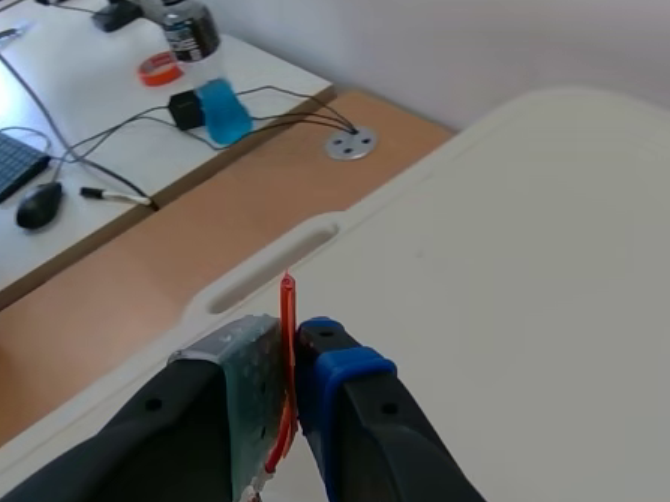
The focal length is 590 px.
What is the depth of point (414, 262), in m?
0.361
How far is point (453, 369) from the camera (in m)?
0.308
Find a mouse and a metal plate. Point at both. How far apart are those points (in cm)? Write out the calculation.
Mouse: at (39, 206), depth ≈ 85.9 cm
Metal plate: at (345, 146), depth ≈ 84.2 cm
Difference across the image ≈ 45.8 cm
Depth difference = 85.9 - 84.2 = 1.7 cm
Straight-line distance = √(difference across the image² + depth difference²) = √(45.8² + 1.7²) = 45.8 cm
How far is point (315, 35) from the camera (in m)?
0.929
